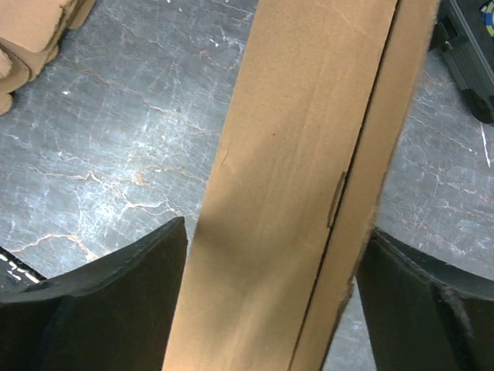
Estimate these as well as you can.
<question>Which way along the image's horizontal axis does the foam-lined black case near (477,58) need to go to meet the box near (335,50)? Reply with left or right.</question>
<answer>left</answer>
<question>Seen from the camera, does the box near (335,50) have to move closer or farther to get over to the foam-lined black case near (477,58)?</question>
<answer>farther</answer>
